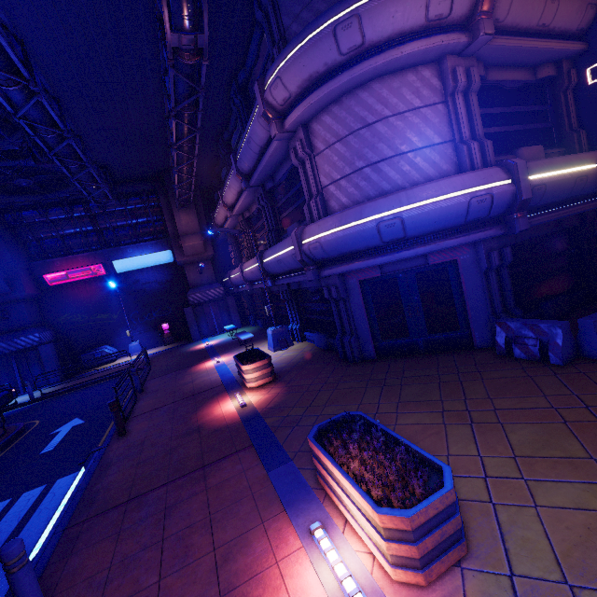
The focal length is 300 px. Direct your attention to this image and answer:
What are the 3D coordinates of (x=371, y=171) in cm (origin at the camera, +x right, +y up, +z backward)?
(200, 349, -817)

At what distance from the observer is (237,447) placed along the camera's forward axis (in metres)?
6.52

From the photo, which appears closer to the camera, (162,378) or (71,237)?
(162,378)

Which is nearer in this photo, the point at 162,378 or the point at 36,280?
the point at 162,378

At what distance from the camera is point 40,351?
2002cm

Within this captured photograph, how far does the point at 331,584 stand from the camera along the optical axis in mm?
3232

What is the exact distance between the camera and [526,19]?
778 cm

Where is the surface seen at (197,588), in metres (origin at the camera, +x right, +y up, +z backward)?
(-1.22, -3.49, -3.59)

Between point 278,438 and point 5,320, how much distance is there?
2365cm

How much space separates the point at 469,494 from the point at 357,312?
615 cm

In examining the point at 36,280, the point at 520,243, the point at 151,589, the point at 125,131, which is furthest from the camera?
the point at 36,280

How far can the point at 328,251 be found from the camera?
8.63 metres

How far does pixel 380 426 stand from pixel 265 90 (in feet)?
31.6

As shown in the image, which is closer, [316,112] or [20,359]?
[316,112]

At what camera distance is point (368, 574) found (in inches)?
128

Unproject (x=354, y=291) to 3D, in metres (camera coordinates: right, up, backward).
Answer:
(1.81, 0.22, -9.59)

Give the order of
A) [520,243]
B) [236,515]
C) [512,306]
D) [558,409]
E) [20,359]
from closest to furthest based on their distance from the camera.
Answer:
1. [236,515]
2. [558,409]
3. [512,306]
4. [520,243]
5. [20,359]

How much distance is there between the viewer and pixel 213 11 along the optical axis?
10234mm

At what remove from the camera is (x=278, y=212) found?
13.8 meters

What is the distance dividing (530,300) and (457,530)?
28.5 ft

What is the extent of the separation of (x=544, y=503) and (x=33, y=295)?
28.5 meters

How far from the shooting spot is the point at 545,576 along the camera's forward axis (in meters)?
2.84

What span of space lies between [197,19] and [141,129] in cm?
995
